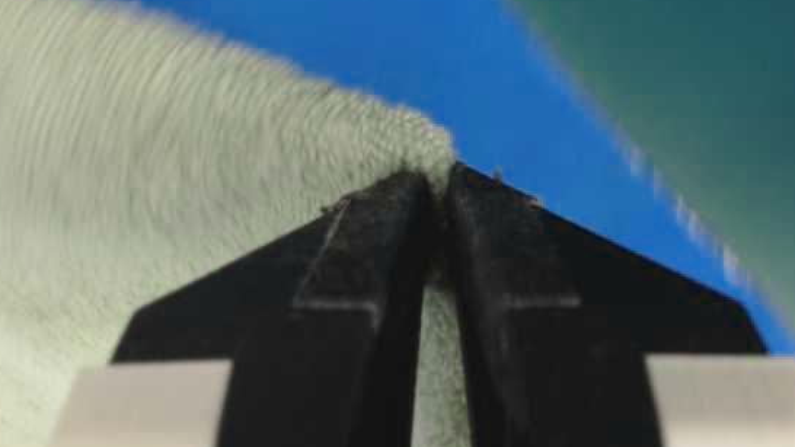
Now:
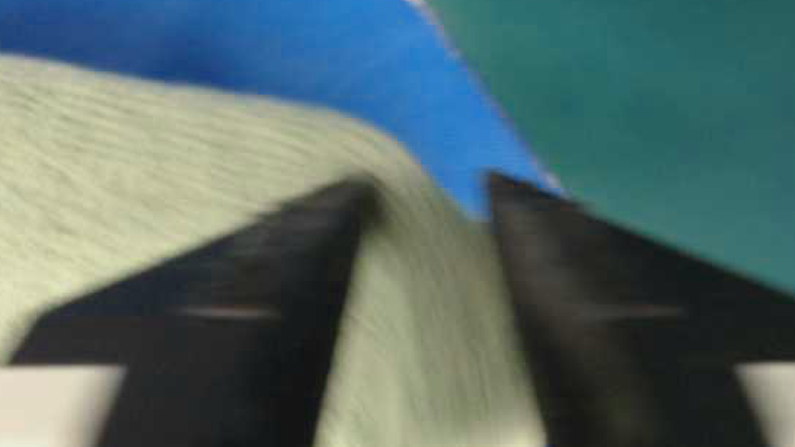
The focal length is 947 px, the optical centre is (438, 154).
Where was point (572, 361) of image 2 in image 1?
on the gripper
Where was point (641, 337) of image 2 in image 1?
on the gripper
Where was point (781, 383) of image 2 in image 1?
on the gripper
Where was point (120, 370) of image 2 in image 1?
on the gripper
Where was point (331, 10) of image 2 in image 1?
out of view
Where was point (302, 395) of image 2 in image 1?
on the gripper
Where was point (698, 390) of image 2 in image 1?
on the gripper
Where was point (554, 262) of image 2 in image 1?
on the gripper
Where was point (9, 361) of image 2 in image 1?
on the gripper
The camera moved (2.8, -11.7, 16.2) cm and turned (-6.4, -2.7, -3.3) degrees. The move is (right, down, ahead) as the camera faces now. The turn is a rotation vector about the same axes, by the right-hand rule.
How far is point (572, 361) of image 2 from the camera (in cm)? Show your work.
In image 1: it moves with the camera, so can't triangulate
Estimated depth ≈ 11.1 cm
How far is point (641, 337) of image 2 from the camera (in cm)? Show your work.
In image 1: it moves with the camera, so can't triangulate
Estimated depth ≈ 8.4 cm
